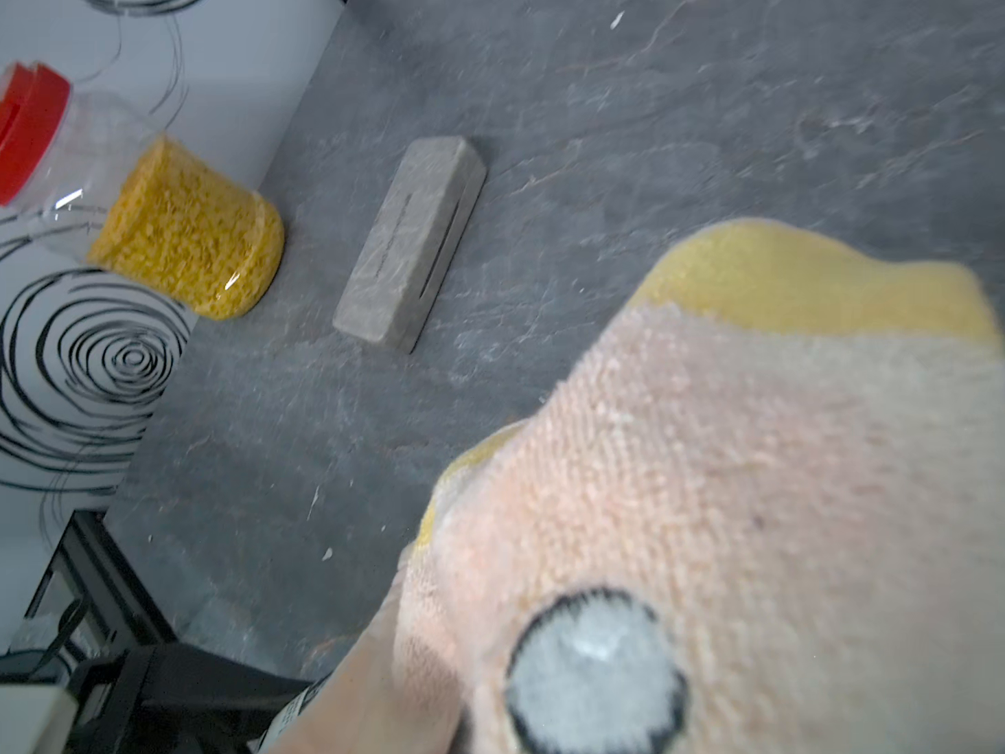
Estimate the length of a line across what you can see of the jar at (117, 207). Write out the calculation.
Physical size ≈ 12.8 cm
Edges: (86, 264), (161, 131)
Apparent size = √((161 - 86)² + (264 - 131)²) = 153 px
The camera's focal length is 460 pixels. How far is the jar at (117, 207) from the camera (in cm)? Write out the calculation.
Depth = focal length × physical size / apparent size = 460 × 12.8 / 153 = 38.5 cm
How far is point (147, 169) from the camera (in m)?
0.393
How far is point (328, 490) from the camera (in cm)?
36.3
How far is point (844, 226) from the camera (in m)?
0.235
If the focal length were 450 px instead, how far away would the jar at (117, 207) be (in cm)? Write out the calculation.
Depth = focal length × physical size / apparent size = 450 × 12.8 / 153 = 37.6 cm
